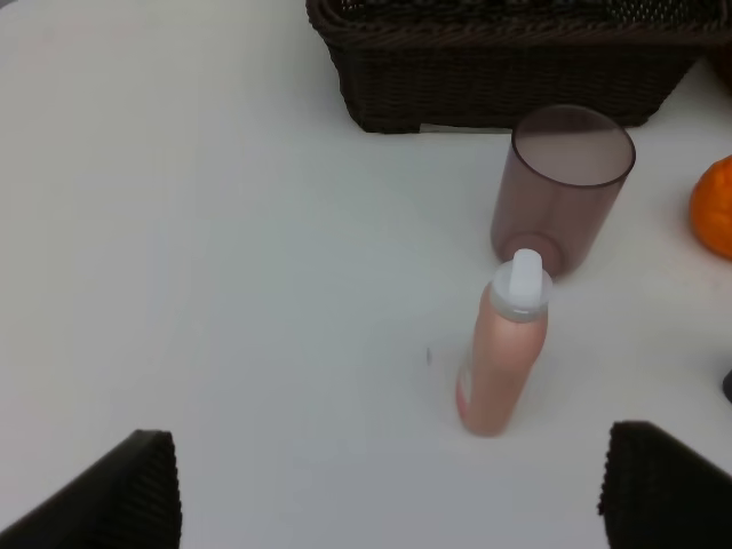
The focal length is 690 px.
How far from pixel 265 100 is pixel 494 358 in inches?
12.65

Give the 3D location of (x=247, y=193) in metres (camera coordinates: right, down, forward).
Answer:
(-0.090, -0.061, 0.499)

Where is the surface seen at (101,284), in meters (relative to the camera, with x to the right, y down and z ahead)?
(-0.173, 0.004, 0.446)

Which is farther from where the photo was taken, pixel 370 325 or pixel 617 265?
pixel 617 265

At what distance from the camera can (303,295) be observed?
1.472 ft

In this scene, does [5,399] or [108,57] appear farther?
[108,57]

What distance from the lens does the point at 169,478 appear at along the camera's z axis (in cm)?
11.8

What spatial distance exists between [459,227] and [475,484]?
0.607 ft

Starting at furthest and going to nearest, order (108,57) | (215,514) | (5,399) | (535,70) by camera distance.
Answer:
(108,57) → (535,70) → (5,399) → (215,514)

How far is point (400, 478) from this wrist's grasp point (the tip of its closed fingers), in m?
0.269

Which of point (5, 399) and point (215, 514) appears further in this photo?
point (5, 399)

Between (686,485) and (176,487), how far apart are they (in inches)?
3.24

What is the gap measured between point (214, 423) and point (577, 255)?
0.245 meters

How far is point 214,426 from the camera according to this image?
15.48 inches

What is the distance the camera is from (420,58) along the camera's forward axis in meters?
0.466

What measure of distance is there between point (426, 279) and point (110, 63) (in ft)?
1.077

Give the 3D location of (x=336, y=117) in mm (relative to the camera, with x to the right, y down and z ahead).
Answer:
(-28, -128, 552)

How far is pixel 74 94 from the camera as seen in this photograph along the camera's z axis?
1.808 ft

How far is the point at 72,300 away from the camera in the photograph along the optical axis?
43.8 centimetres

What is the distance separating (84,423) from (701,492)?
14.35 inches

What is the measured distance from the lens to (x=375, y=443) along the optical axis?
39.2 centimetres

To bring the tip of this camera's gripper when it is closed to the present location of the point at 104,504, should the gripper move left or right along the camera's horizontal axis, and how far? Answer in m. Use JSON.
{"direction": "left", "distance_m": 0.039}

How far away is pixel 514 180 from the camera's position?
0.409m

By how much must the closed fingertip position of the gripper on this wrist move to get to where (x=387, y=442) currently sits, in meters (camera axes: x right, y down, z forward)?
(0.005, 0.062, 0.269)

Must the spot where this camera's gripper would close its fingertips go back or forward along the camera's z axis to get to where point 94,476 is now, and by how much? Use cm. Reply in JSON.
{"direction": "back", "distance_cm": 2.3}

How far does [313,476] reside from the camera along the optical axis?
37.9cm

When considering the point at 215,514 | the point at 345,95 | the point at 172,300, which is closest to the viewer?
the point at 215,514
